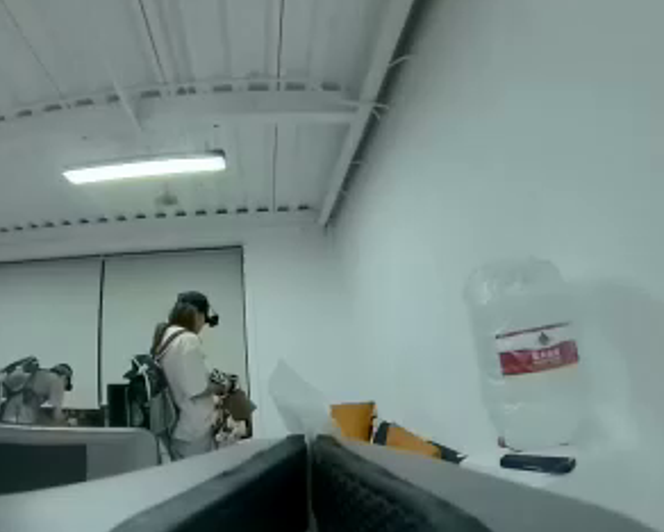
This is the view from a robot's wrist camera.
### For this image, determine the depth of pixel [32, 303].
3.30 m

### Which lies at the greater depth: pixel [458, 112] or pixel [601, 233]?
pixel [458, 112]

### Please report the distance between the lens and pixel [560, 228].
0.89 m

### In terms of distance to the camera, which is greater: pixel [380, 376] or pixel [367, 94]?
pixel [380, 376]

